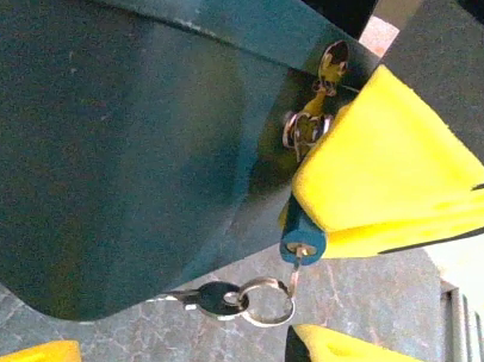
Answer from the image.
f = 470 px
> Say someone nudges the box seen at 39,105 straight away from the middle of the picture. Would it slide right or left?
left
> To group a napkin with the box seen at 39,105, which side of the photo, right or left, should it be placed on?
left
